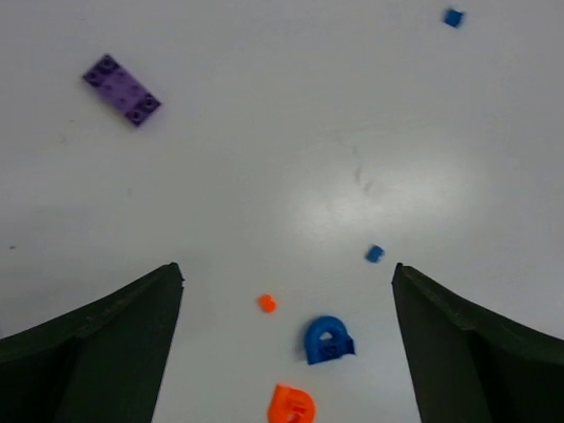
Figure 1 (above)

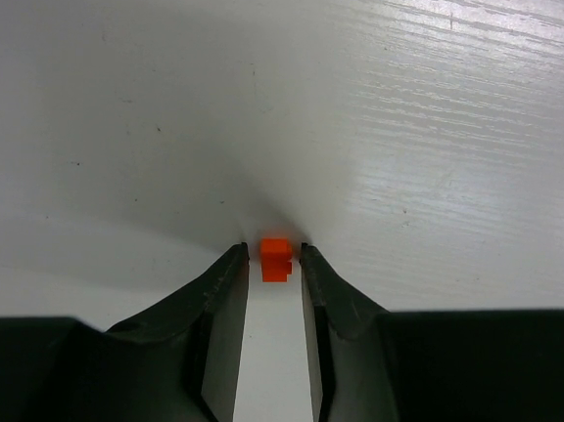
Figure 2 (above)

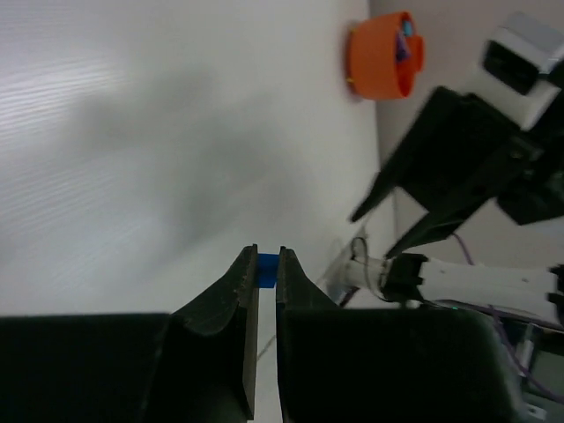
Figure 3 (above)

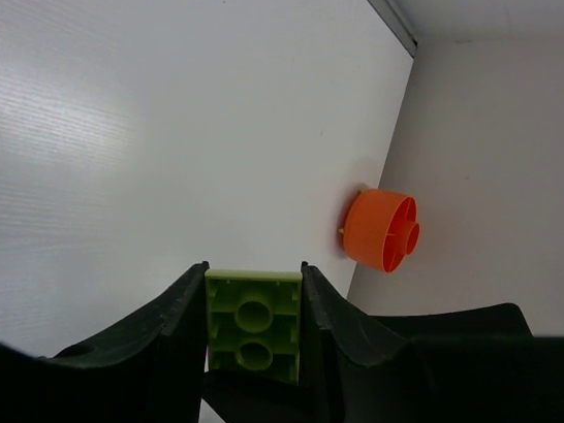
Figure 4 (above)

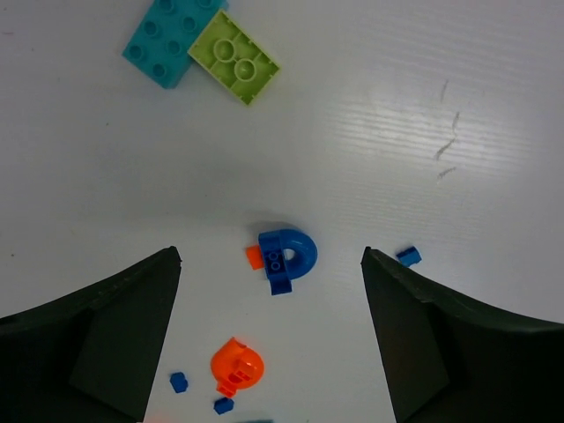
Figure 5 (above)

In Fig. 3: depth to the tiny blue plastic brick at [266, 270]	13.7 centimeters
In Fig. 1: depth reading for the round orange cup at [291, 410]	39.1 centimeters
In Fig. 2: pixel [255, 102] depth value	11.5 centimeters
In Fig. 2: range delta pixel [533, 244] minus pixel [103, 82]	3.0 centimeters
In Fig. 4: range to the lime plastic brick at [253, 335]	14.2 centimeters
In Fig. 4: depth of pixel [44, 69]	29.5 centimeters
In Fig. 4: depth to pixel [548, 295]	73.6 centimeters
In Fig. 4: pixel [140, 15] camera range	34.5 centimeters
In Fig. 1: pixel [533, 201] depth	44.3 centimeters
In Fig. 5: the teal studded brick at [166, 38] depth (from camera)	20.1 centimeters
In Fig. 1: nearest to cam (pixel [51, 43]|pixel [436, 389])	pixel [436, 389]
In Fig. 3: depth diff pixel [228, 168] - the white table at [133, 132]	10.4 centimeters
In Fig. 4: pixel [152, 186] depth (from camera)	39.8 centimeters
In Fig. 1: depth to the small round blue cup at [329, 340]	39.7 centimeters
